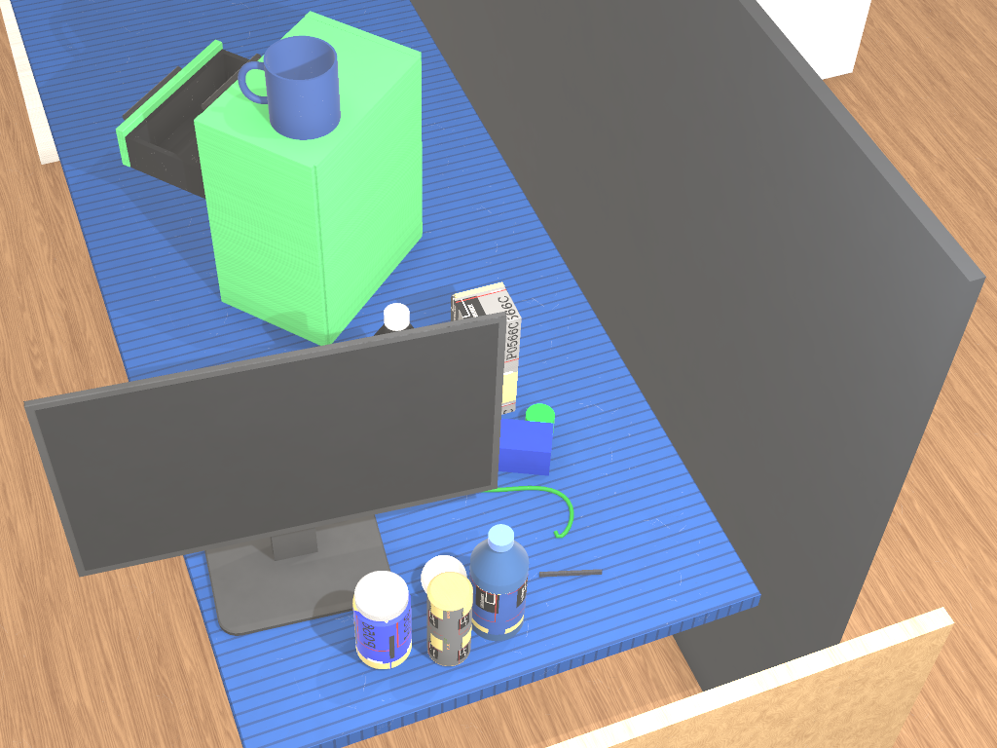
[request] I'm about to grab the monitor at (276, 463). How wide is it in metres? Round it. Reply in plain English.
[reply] That'd be about 0.5m.
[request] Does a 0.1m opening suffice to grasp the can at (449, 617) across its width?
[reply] Yes.
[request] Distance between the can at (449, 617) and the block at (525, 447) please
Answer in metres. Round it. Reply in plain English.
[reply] Close to 0.3m.
